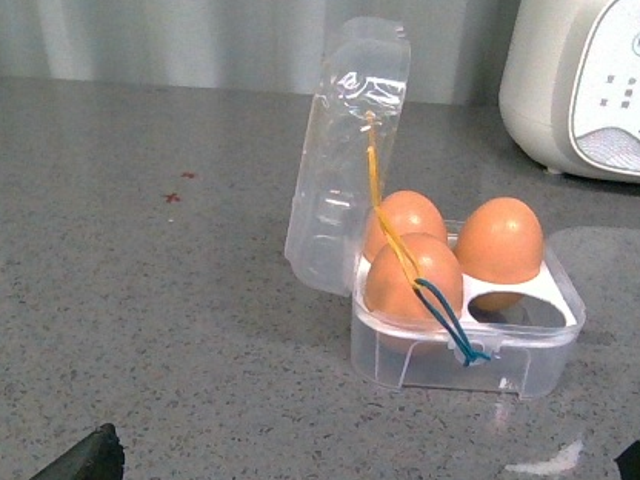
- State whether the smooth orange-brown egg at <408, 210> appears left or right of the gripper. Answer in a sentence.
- For the smooth orange-brown egg at <408, 210>, it's right.
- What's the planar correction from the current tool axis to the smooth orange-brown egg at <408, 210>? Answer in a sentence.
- It's 3.4 cm to the right and 3.0 cm down in the gripper's frame.
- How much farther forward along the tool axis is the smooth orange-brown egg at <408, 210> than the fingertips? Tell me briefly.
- Roughly 19.5 cm ahead of the tips.
